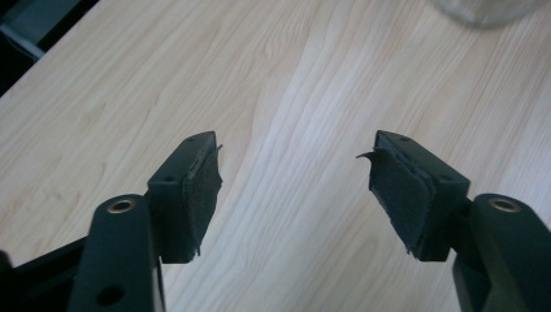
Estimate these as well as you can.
| the spot at pixel (26, 228) distance to camera | 253 mm. |
| the spot at pixel (26, 228) to the spot at pixel (24, 89) straight line | 215 mm. |
| farther from viewpoint the spot at pixel (364, 169) vs the spot at pixel (242, 160) | The spot at pixel (242, 160). |
| the spot at pixel (24, 89) distance from lens | 365 mm. |
| the spot at pixel (504, 53) distance from viewpoint | 193 mm. |
| farther from lens, the spot at pixel (354, 212) or the spot at pixel (115, 182) | The spot at pixel (115, 182). |
